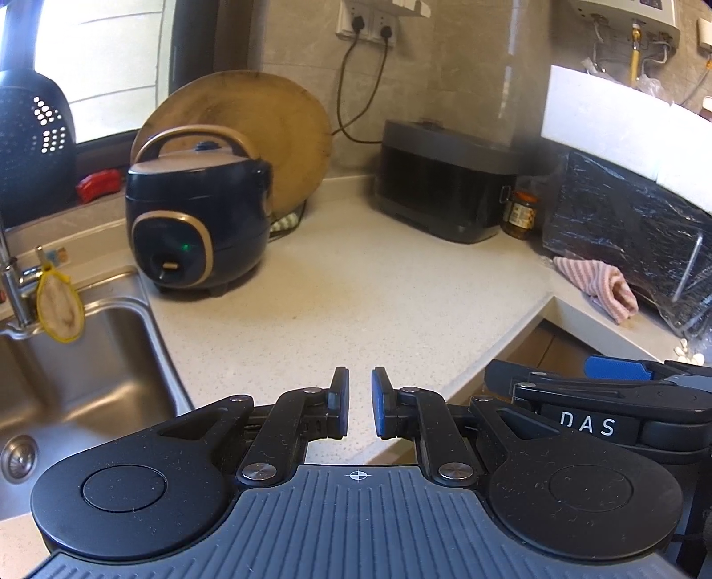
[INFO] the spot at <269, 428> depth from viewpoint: 76 millimetres.
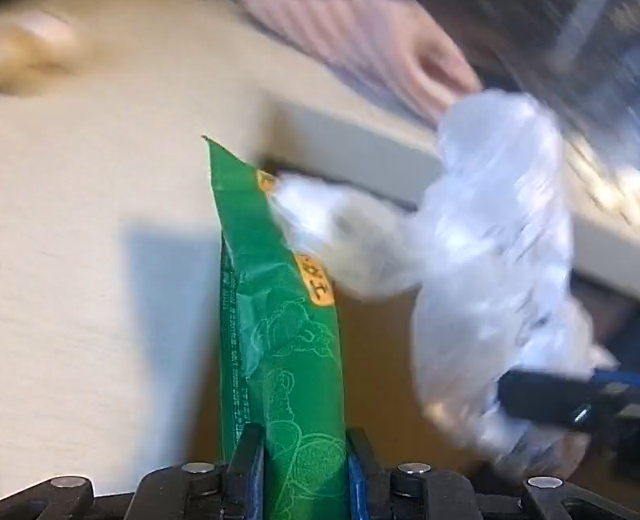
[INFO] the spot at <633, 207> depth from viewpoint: 537 millimetres.
